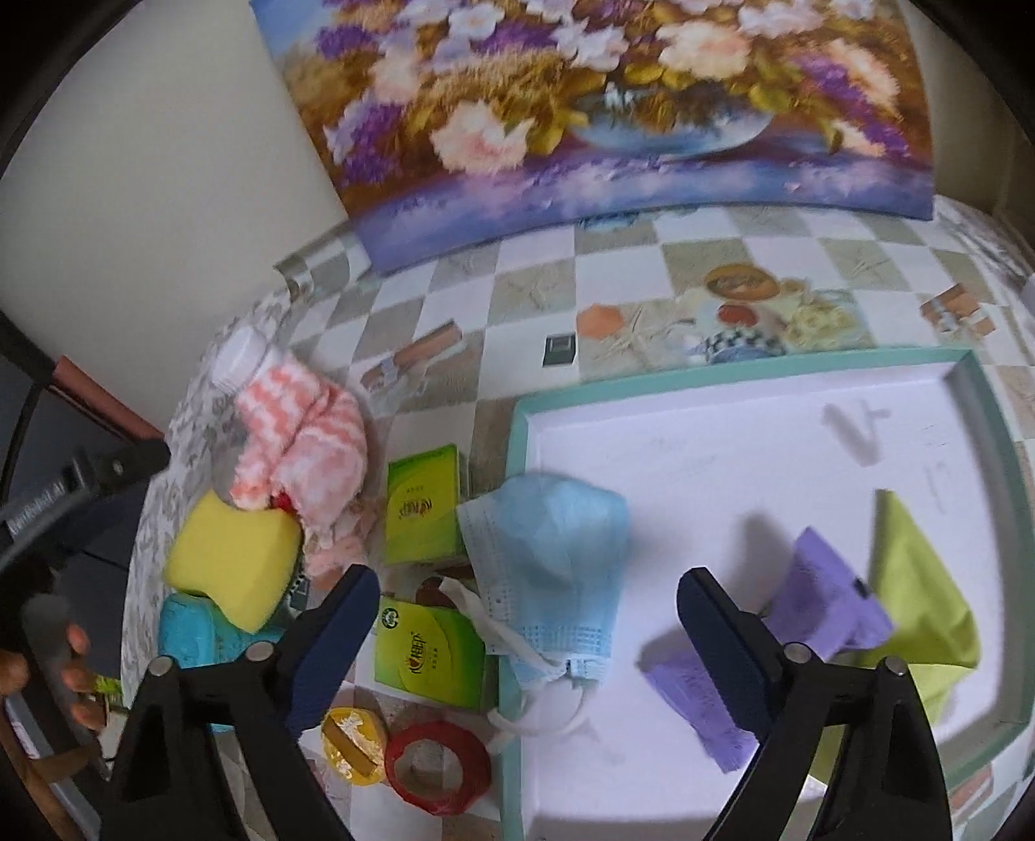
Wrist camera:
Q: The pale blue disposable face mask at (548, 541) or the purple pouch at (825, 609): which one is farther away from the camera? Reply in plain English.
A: Of the pale blue disposable face mask at (548, 541) and the purple pouch at (825, 609), the one farther from the camera is the pale blue disposable face mask.
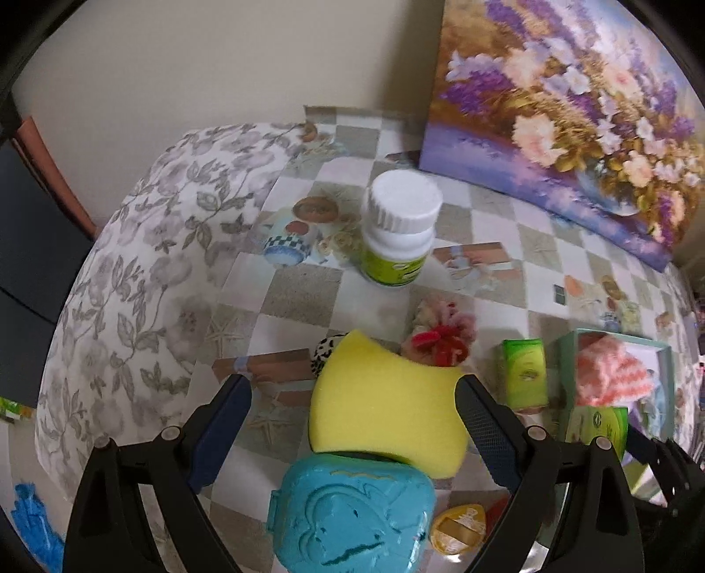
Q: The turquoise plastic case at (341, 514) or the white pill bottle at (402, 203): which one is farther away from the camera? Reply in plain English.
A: Of the turquoise plastic case at (341, 514) and the white pill bottle at (402, 203), the one farther from the camera is the white pill bottle.
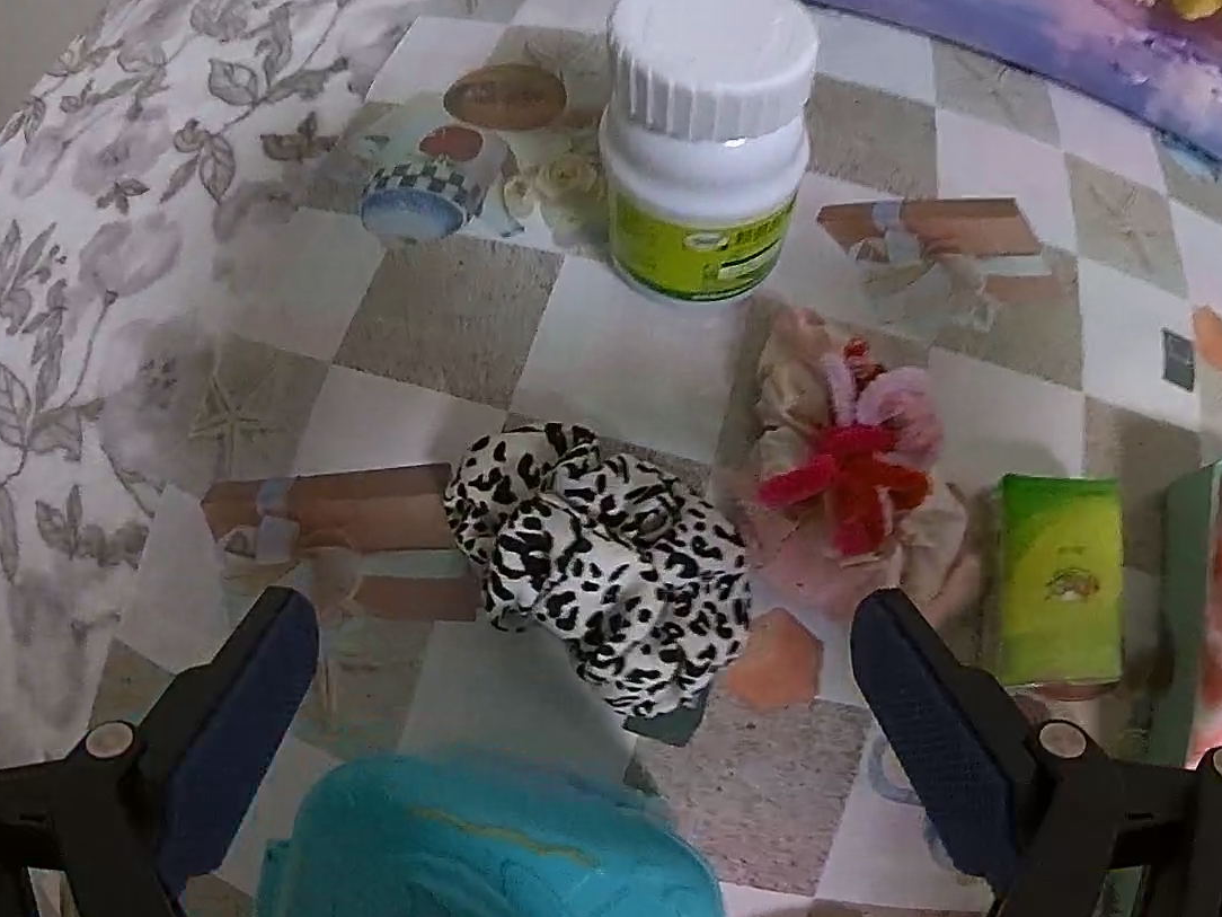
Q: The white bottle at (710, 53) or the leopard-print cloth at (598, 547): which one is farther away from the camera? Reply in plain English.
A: Of the white bottle at (710, 53) and the leopard-print cloth at (598, 547), the one farther from the camera is the leopard-print cloth.
